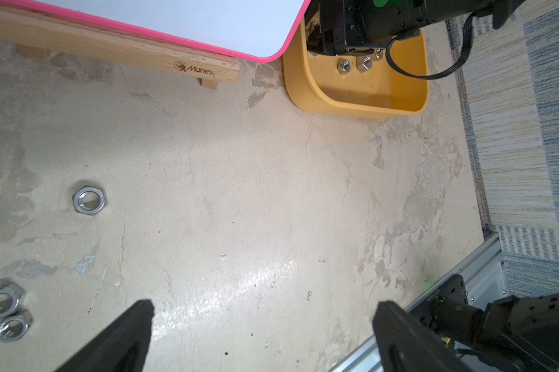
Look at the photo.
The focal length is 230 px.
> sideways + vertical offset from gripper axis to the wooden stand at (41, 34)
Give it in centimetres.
16.1 cm to the left, 10.1 cm up
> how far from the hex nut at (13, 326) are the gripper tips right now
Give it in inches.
about 9.2 in
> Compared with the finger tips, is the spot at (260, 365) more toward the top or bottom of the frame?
bottom
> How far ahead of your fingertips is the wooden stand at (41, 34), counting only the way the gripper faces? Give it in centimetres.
about 12.9 cm
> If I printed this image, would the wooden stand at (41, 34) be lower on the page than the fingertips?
no
